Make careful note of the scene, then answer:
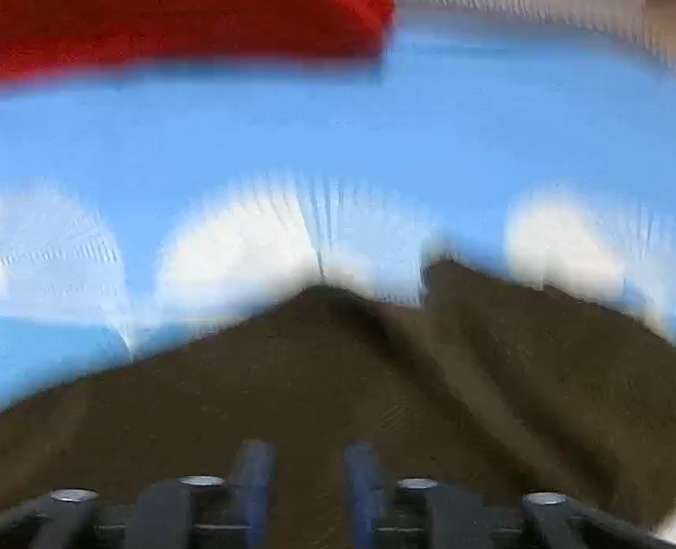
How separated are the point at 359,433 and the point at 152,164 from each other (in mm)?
373

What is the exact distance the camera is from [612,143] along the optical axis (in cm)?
76.4

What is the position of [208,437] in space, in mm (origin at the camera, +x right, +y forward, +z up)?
(-81, 355, -102)

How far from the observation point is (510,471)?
34.5 cm

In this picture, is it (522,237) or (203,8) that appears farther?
(203,8)

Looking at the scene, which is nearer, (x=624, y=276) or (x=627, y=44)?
(x=624, y=276)

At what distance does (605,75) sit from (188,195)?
2.699 ft

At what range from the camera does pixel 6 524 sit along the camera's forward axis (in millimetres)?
77

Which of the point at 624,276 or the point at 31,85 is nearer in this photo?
the point at 624,276

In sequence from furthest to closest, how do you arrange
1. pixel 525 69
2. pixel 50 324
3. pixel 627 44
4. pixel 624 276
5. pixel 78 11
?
pixel 627 44
pixel 525 69
pixel 78 11
pixel 624 276
pixel 50 324

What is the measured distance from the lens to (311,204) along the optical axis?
1.857 ft

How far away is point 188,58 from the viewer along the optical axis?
78.2cm

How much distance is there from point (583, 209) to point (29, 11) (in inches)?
29.49

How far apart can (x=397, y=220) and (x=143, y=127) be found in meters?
0.313

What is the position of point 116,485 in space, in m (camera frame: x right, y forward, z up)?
(-0.131, 0.316, -0.124)

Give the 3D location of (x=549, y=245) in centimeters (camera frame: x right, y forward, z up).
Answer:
(21.2, 56.7, 3.1)

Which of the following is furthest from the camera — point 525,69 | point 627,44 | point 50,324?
point 627,44

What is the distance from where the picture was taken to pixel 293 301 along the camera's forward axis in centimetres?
45.5

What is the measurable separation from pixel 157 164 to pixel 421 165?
286mm

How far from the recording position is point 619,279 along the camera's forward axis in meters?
0.544

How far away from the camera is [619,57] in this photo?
42.43 inches

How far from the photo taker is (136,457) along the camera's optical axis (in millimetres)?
332

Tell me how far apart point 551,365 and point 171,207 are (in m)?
0.363
